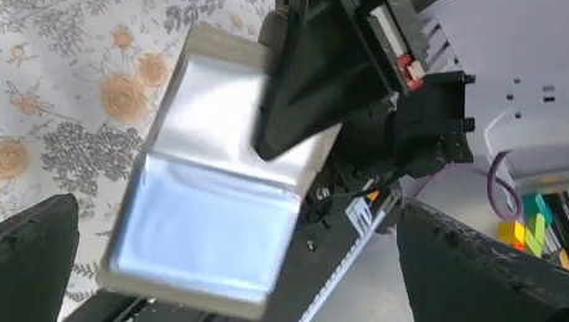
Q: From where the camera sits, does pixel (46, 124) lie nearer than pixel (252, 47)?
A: Nope.
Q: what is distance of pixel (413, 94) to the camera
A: Roughly 0.518 metres.
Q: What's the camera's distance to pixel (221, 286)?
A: 0.303 metres or so.
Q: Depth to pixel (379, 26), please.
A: That's 0.260 metres.
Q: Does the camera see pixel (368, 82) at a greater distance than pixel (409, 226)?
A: Yep.
